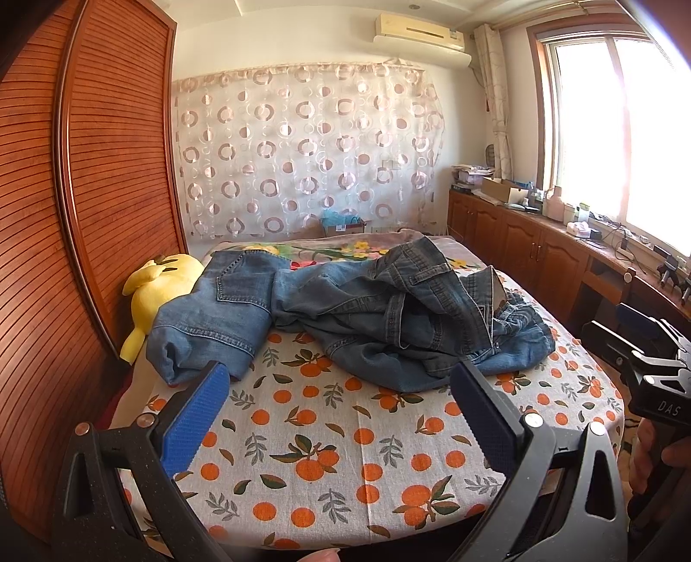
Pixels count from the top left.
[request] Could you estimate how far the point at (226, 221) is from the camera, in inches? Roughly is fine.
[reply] 77 inches.
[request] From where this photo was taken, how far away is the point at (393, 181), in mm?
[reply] 2003 millimeters.
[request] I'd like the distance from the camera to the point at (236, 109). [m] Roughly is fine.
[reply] 1.54 meters.
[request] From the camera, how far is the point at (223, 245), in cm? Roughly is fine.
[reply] 142 centimeters.
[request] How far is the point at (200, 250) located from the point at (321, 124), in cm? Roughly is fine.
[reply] 141 centimeters.
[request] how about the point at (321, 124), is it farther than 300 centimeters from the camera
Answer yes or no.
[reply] No.
